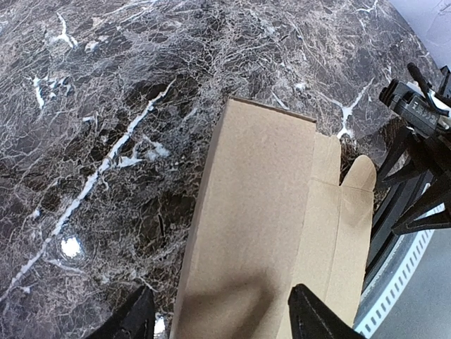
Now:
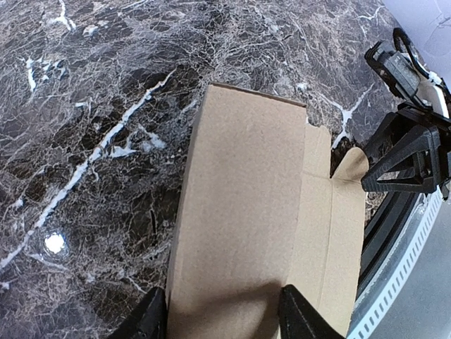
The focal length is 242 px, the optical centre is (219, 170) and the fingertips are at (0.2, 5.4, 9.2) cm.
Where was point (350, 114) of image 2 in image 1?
[350, 111]
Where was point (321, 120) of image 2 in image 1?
[321, 118]
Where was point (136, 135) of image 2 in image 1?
[141, 145]
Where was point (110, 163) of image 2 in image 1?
[119, 172]
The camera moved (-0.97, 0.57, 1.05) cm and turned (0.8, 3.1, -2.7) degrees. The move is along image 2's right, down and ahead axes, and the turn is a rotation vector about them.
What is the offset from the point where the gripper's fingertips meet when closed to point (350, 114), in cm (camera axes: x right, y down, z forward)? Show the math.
Same point in image 1: (350, 111)
Lens distortion: significant, but it mostly cancels in the depth
Corrected for the turn = (350, 111) rotated by (-0.8, -3.1, 2.7) degrees = (336, 122)
Parallax in x = 336 - 350 = -14 px
Pixels from centre = 336 - 219 = 117 px
Depth = (focal length × move right - pixels from centre × move ahead) / parallax = (242 × (-0.97) - 117 × 1.05) / (-14) = (-234.74 - 122.85) / (-14) = -357.59 / (-14) = 25.5 cm
Right of the camera ≈ 15.6 cm
Down from the camera ≈ -6.7 cm
From the fingertips = (right, down, depth) - fingertips = (15.6, -6.7, 25.5) - (0.2, 5.4, 9.2) = (15.4, -12.1, 16.3) cm
Between the fingers? no
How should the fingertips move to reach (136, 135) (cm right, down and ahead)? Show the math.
Same point in image 1: (141, 145)
Lens distortion: small
Corrected for the turn = (141, 145) rotated by (-0.8, -3.1, 2.7) degrees = (128, 144)
Parallax in y = 144 - 135 = 9 px, too small to triangulate
Estimated depth ≈ 18.1 cm
Right of the camera ≈ -6.5 cm
Down from the camera ≈ -2.7 cm
From the fingertips = (right, down, depth) - fingertips = (-6.5, -2.7, 18.1) - (0.2, 5.4, 9.2) = (-6.7, -8.1, 8.9) cm
Between the fingers? no
